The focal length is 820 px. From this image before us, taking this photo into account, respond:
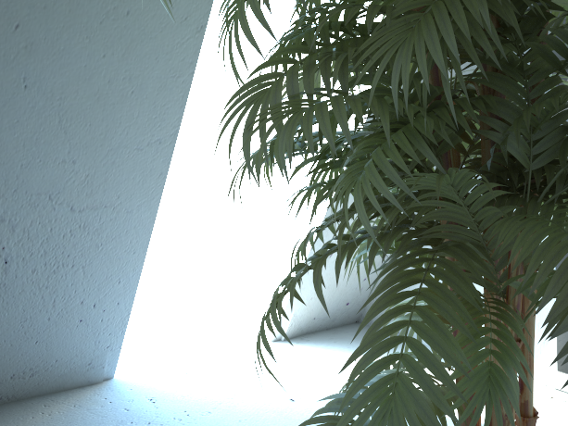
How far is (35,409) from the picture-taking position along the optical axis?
8.78 feet

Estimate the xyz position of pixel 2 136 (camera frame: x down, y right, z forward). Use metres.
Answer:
(-0.19, -0.69, 1.99)

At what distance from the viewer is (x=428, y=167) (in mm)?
1203

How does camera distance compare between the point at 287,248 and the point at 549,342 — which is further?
the point at 287,248

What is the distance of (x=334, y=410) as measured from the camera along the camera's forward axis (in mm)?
1203

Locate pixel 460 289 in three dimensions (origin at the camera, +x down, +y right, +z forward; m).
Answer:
(0.10, 0.23, 1.07)

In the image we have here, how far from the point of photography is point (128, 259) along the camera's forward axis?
2.54 metres

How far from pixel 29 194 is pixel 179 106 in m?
0.46

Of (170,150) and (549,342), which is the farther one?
(549,342)

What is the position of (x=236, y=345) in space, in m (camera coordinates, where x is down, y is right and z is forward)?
(0.52, -0.19, 3.25)

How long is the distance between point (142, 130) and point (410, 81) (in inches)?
50.6

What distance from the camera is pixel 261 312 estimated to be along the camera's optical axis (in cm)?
333

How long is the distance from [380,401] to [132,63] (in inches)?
51.0

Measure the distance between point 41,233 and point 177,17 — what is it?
74 cm

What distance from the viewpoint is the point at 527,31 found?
1.13m

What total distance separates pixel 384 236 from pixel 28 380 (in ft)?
6.12

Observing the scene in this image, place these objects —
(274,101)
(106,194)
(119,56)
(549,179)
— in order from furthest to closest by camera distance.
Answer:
1. (106,194)
2. (119,56)
3. (549,179)
4. (274,101)

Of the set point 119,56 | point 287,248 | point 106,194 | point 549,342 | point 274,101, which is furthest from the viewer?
point 287,248

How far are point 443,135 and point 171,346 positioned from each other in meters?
2.34

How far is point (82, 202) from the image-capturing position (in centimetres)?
227

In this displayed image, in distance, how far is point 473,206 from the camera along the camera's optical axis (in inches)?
43.0

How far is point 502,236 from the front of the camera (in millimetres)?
976

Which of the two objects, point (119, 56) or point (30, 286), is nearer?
point (119, 56)
